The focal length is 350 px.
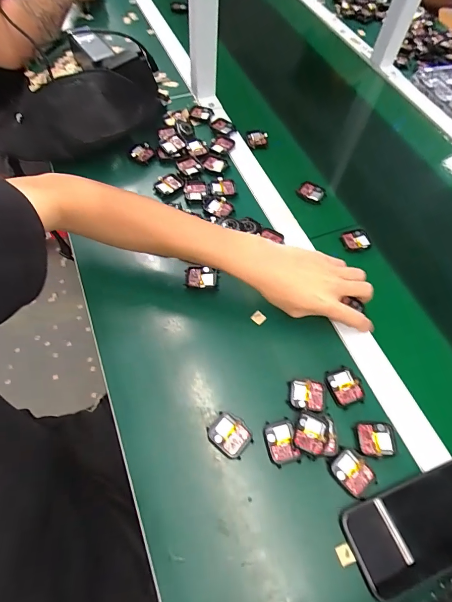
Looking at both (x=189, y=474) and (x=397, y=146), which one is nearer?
(x=189, y=474)

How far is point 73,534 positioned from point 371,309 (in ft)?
1.76

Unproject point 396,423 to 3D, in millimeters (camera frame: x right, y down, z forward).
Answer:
(200, 145, 406)

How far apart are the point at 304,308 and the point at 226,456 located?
0.19m

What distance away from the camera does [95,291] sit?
47.8 centimetres

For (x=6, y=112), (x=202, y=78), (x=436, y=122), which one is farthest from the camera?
(x=202, y=78)

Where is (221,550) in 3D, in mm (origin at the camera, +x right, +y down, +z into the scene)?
(-5, 246, 341)

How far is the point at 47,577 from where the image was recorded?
1.430 ft

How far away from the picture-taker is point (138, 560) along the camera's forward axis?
1.591ft

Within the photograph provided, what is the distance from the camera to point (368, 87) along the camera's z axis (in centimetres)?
83.6

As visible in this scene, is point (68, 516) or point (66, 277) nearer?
point (68, 516)

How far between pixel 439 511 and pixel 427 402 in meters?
0.22

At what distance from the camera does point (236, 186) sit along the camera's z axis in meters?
0.58

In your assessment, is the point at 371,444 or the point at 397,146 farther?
the point at 397,146

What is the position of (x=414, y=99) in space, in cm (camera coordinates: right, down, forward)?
(41.7, -44.7, 76.3)

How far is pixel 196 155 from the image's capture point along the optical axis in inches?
24.19

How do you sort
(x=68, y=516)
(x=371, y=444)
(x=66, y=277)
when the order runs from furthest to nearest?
(x=66, y=277)
(x=68, y=516)
(x=371, y=444)

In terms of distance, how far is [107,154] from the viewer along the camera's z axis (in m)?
0.59

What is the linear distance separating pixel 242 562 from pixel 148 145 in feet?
2.03

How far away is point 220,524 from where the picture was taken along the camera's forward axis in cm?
35.0

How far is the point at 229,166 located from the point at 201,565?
0.56m

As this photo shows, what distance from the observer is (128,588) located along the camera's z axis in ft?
1.54

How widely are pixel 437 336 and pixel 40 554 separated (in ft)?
2.04
